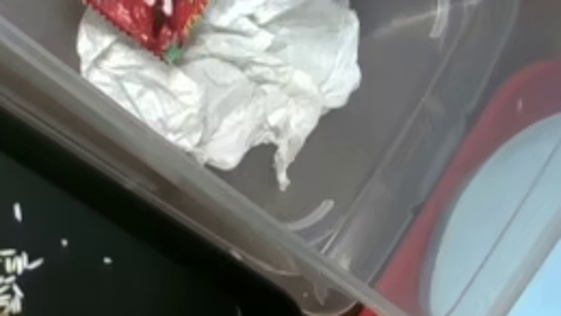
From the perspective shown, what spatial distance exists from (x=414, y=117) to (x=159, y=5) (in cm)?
14.2

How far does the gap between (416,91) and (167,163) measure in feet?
0.571

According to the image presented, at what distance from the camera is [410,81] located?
1.124 feet

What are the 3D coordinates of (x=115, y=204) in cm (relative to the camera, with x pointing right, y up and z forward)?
(-6.4, -1.8, 26.9)

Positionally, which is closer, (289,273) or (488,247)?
(488,247)

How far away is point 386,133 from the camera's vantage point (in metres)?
0.337

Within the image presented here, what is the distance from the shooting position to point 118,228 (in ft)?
0.920

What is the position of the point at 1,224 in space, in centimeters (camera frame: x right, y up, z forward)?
(-10.8, -2.5, 25.8)

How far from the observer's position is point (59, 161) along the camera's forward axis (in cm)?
25.6

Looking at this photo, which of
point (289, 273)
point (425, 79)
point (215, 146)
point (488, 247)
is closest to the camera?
point (488, 247)

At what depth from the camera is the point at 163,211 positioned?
265mm

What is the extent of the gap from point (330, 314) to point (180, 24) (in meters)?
0.147

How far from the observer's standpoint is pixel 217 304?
11.86 inches

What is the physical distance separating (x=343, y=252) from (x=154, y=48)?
0.133 m

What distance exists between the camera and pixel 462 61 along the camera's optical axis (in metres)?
0.355

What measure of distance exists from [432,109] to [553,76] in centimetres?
6.5

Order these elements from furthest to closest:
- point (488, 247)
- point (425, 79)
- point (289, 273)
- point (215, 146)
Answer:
1. point (425, 79)
2. point (289, 273)
3. point (215, 146)
4. point (488, 247)

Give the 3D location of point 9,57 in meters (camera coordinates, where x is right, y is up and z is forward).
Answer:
(-0.071, 0.027, 0.181)

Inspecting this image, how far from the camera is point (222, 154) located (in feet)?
0.935

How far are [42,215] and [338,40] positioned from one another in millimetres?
141

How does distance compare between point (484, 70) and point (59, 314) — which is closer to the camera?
point (59, 314)

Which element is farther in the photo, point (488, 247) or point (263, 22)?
point (263, 22)

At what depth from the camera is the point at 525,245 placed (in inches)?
9.64
